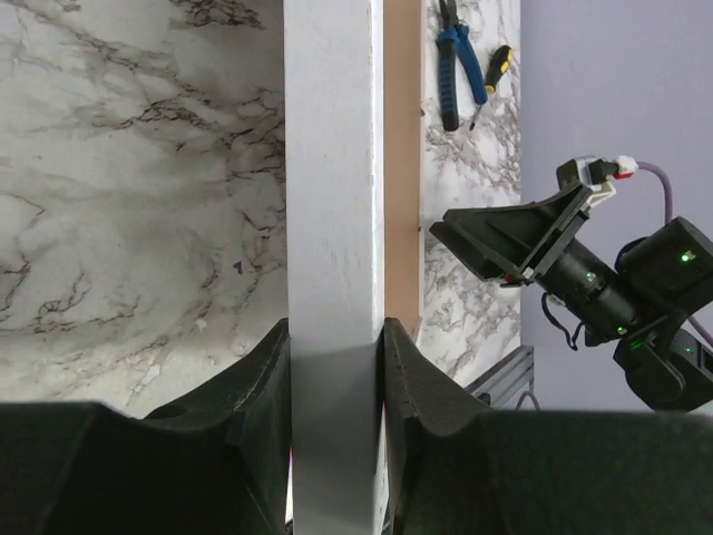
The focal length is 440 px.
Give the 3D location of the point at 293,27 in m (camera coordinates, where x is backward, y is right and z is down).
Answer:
(-0.117, -0.018, -0.066)

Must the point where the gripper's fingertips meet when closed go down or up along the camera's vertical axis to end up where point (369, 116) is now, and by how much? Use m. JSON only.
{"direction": "up", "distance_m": 0.061}

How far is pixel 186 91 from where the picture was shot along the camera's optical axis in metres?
0.264

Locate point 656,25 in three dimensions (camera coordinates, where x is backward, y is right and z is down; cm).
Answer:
(-63.3, 43.4, -36.3)

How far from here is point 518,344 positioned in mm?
783

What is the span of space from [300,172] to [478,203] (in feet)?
1.735

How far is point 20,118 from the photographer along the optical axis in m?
0.200

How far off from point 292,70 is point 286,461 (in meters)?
0.103

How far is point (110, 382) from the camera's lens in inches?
9.34

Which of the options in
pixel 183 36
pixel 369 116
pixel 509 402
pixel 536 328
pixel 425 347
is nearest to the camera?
pixel 369 116

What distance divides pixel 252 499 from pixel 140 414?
0.704 ft

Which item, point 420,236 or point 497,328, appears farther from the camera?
point 497,328

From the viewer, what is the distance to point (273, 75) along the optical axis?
31.6 cm

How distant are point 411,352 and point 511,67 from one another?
718 millimetres

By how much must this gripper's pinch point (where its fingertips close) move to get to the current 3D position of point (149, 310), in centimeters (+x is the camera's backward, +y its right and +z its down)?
(-10.4, -11.6, 0.3)

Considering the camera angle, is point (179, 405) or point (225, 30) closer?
point (179, 405)

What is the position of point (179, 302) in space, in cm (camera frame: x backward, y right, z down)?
(-26.7, -11.1, 1.8)

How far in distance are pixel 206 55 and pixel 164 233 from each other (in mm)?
117

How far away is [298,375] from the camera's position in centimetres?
12.1

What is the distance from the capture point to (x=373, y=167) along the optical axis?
11.9 cm

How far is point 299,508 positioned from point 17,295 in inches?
6.75

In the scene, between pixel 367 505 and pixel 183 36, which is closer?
pixel 367 505

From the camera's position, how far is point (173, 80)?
0.842 ft

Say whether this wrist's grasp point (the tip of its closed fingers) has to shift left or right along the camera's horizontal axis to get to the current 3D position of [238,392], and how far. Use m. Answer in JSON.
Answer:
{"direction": "left", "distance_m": 0.017}

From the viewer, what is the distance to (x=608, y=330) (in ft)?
1.358

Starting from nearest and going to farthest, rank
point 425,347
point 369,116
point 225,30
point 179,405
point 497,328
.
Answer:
1. point 179,405
2. point 369,116
3. point 225,30
4. point 425,347
5. point 497,328

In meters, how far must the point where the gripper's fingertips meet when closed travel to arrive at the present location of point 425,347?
0.377
